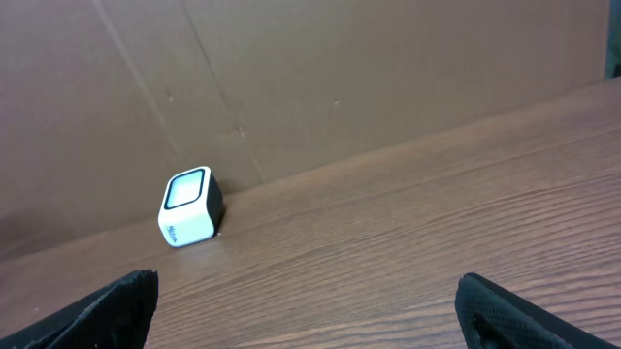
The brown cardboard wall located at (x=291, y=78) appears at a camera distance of 56.7 cm.
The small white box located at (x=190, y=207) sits 51.3 cm from the camera.
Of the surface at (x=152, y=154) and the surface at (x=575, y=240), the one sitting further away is the surface at (x=152, y=154).
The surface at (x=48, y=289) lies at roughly 55.7 cm from the camera.
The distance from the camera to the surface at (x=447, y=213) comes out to 38.4 cm.
